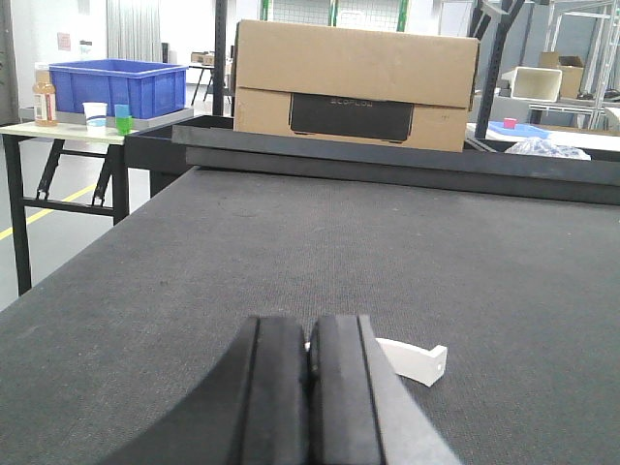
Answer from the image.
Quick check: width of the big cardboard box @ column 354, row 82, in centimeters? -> 21.2 cm.
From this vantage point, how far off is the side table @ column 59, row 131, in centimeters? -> 139.1 cm.
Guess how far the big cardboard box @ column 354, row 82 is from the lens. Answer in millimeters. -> 930 mm.
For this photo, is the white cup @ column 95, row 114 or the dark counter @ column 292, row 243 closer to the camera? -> The dark counter.
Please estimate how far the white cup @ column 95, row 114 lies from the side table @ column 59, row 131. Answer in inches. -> 4.3 in.
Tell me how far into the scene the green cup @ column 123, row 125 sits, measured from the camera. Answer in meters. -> 1.400 m.
